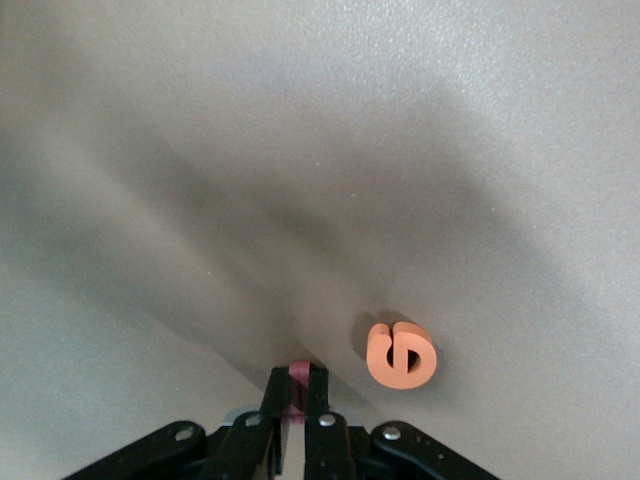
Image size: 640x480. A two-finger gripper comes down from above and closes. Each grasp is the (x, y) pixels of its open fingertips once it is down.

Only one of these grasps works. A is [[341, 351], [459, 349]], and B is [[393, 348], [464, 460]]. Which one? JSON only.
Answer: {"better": "A", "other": "finger_hits_object"}

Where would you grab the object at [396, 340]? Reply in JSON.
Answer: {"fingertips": [[340, 356], [462, 347]]}

